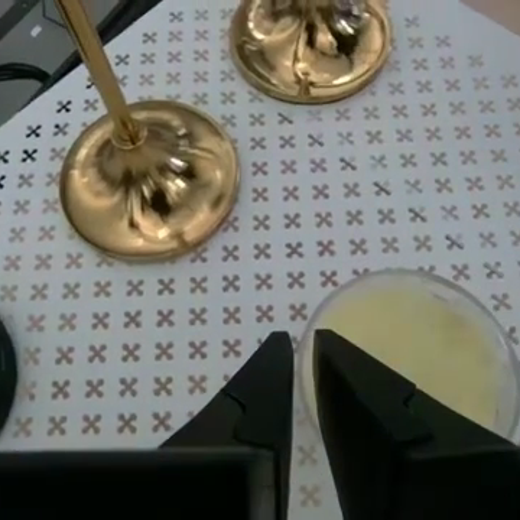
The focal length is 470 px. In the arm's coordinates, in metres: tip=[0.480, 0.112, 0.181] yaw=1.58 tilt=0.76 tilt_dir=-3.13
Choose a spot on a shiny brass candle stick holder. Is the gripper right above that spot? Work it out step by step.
Shiny brass candle stick holder: pixel (309, 44)
Where the gripper would land: (287, 379)
Gap right in the image ≈ 0.012 m
Gap up in the image ≈ 0.127 m
Image right, in the arm's axes = (cos(yaw), sin(yaw)) = (cos(1.58), sin(1.58)) = (-0.009, 1.000)
Image up, in the arm's axes = (-sin(yaw), cos(yaw)) = (-1.000, -0.009)
Move = gap right × image right + gap up × image up = 0.012 × (-0.009, 1.000) + 0.127 × (-1.000, -0.009) = (-0.127, 0.011) m
Target = tip + move = (0.480, 0.112) + (-0.127, 0.011) = (0.353, 0.123) m
Length of the move = √((-0.127)² + 0.011²) = 0.127 m
Lined up (within 0.02 m)? 0.127 ≥ 0.02, so no
